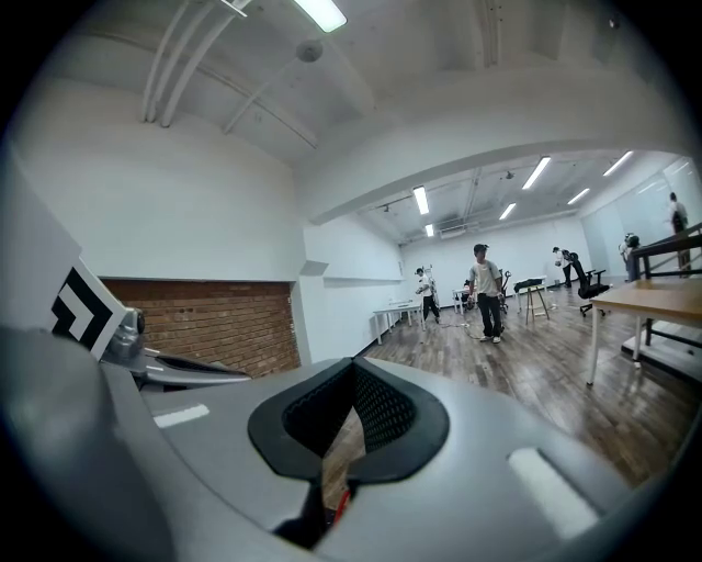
Guess how far point (219, 156) is from the lens. Tell me briefly.
=> About 3.6 ft from the camera.
need distance point (372, 181) to point (323, 135)
Tell me briefly.
=> Looks like 3.7 ft.
please estimate depth for point (217, 220)
Tell me briefly.
=> 3.6 ft from the camera.
does point (478, 183) exceed 4 ft in distance from the camera
(yes/no)
=> yes
how far away is point (368, 324) from point (219, 156)
Tell me briefly.
=> Approximately 11.3 ft.
Now determine: point (368, 324) or point (242, 263), which is farther from the camera? Tell me briefly.
=> Point (368, 324), by depth.
For this image, determine the depth of point (323, 135). Tell me briefly.
=> Somewhere near 5.7 ft.
